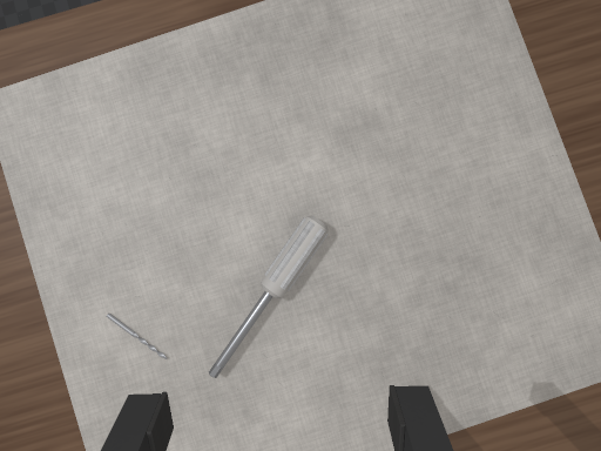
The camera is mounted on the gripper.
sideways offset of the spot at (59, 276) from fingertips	19.7 centimetres to the left
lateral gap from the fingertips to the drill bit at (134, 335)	13.1 centimetres to the left
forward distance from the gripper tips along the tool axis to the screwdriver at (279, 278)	19.5 centimetres
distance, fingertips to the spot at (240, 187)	25.3 centimetres
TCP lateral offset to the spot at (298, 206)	0.6 centimetres to the right
